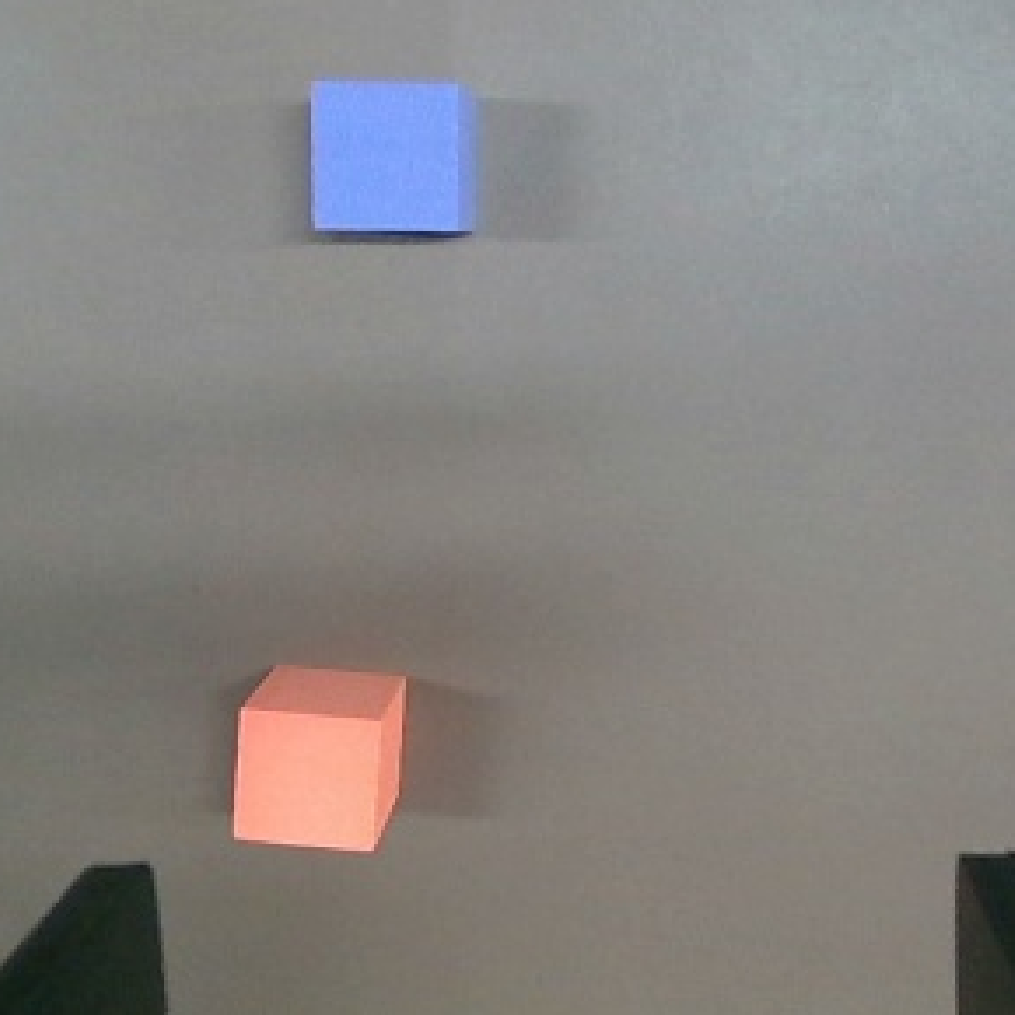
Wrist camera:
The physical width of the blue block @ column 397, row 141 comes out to 64 mm.
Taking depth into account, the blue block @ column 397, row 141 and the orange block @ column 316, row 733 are 251 mm apart.
